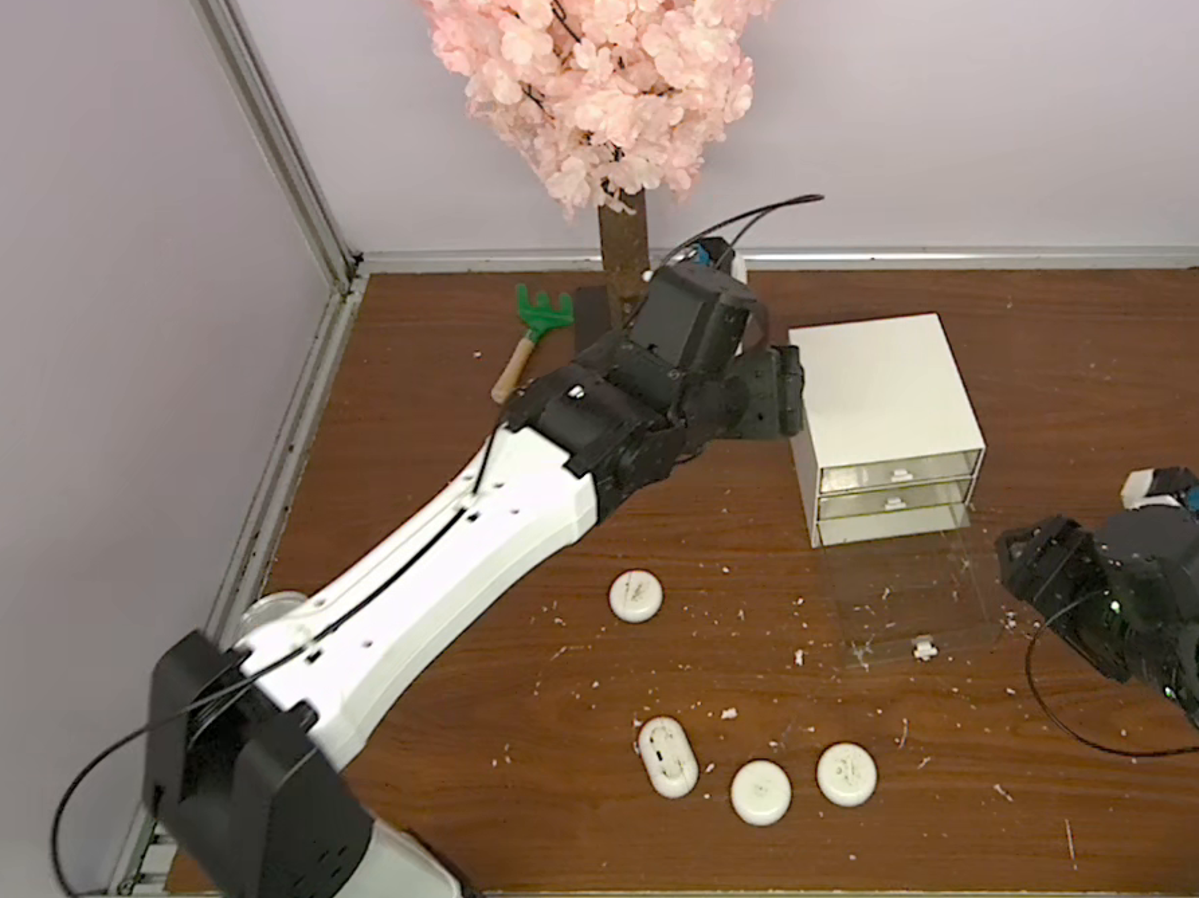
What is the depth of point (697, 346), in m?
0.597
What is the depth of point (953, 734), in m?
0.859
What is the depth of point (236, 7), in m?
1.000
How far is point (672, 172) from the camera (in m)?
0.908
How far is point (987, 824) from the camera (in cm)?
81.5
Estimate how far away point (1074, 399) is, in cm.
110.7
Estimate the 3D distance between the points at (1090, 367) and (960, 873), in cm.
57.0
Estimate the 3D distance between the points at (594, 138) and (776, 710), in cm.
52.4
